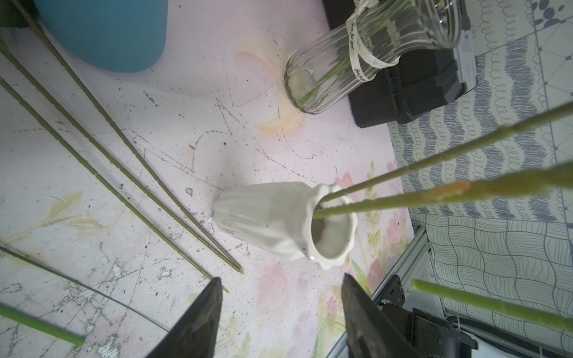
the white vase located at (263, 217) lateral offset from jaws: 0.6 inches left.
the white vase located at (263, 217) distance along gripper axis: 2.4 inches.
